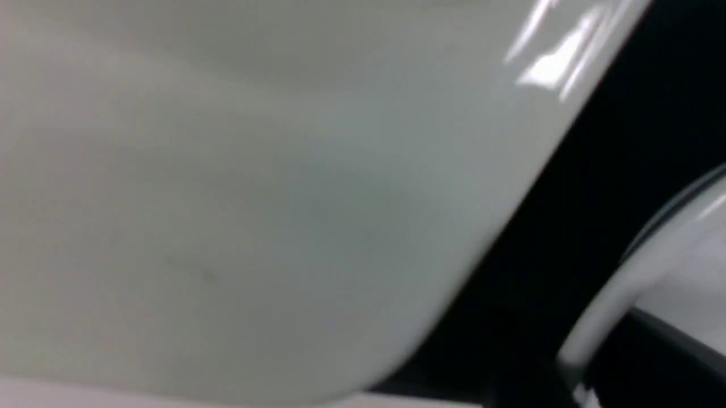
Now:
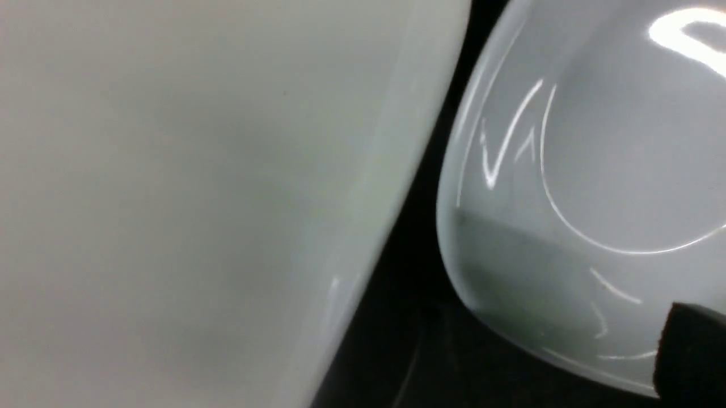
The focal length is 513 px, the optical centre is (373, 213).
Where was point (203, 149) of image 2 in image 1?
out of view
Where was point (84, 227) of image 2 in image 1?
out of view
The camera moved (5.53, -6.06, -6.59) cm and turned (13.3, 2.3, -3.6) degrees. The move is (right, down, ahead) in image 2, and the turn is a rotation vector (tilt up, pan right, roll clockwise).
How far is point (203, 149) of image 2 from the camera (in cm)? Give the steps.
Match in image 1: out of view, so can't triangulate
Depth ≈ 13.1 cm
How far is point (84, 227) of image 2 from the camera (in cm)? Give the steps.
Match in image 1: out of view, so can't triangulate
Depth ≈ 13.5 cm
